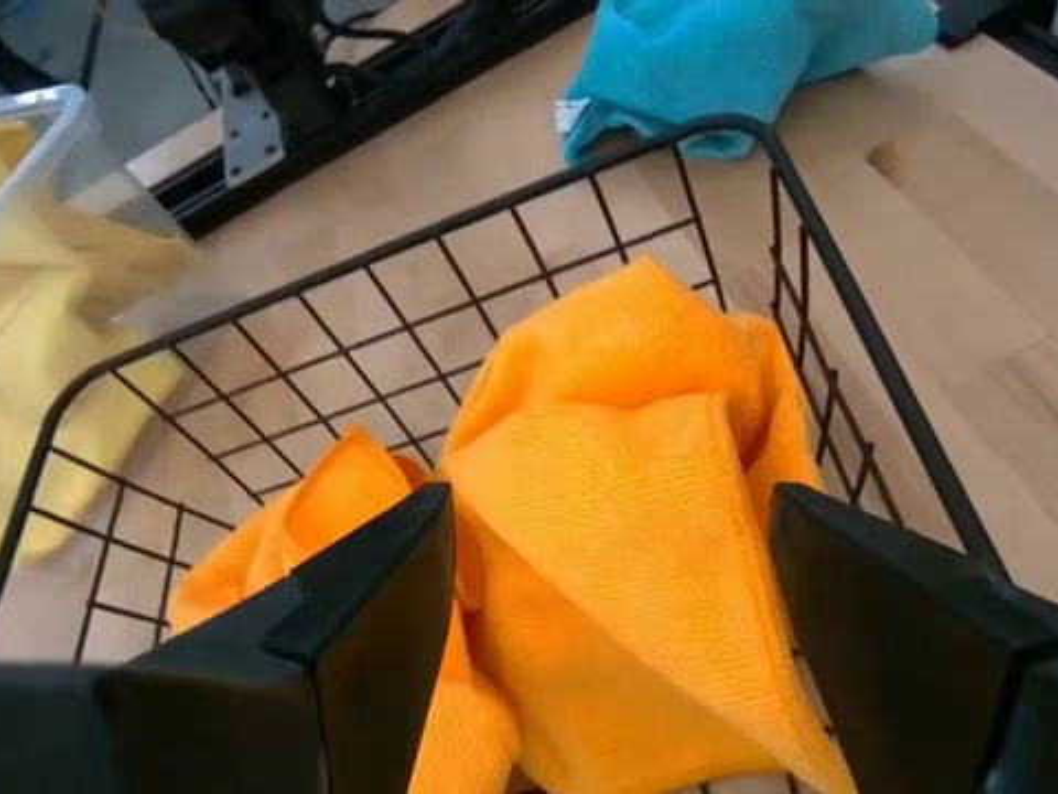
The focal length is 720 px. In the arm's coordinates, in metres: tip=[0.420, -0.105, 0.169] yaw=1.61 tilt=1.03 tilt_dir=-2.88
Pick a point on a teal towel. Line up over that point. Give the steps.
Teal towel: pixel (691, 58)
Going straight down, the gripper lands at: (720, 684)
Error right in the image ≈ 0.027 m (measured parallel to the ground, though from here the point appears left of the landing spot)
Error up in the image ≈ 0.296 m
Image right, in the arm's axes = (cos(yaw), sin(yaw)) = (cos(1.61), sin(1.61)) = (-0.039, 0.999)
Image up, in the arm's axes = (-sin(yaw), cos(yaw)) = (-0.999, -0.039)
Move = error right × image right + error up × image up = 0.027 × (-0.039, 0.999) + 0.296 × (-0.999, -0.039) = (-0.297, 0.015) m
Target = tip + move = (0.420, -0.105) + (-0.297, 0.015) = (0.123, -0.090) m
Distance to move = √((-0.297)² + 0.015²) = 0.297 m
Lined up before moving (within 0.02 m)? 0.297 ≥ 0.02, so no
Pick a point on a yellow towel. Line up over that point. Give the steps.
Yellow towel: pixel (14, 329)
Going straight down, the gripper lands at: (720, 684)
Error right in the image ≈ -0.337 m
Error up in the image ≈ 0.204 m
Image right, in the arm's axes = (cos(yaw), sin(yaw)) = (cos(1.61), sin(1.61)) = (-0.039, 0.999)
Image up, in the arm's axes = (-sin(yaw), cos(yaw)) = (-0.999, -0.039)
Move = error right × image right + error up × image up = -0.337 × (-0.039, 0.999) + 0.204 × (-0.999, -0.039) = (-0.191, -0.345) m
Target = tip + move = (0.420, -0.105) + (-0.191, -0.345) = (0.229, -0.450) m
Distance to move = √((-0.191)² + (-0.345)²) = 0.394 m
Lined up before moving (within 0.02 m)? 0.394 ≥ 0.02, so no
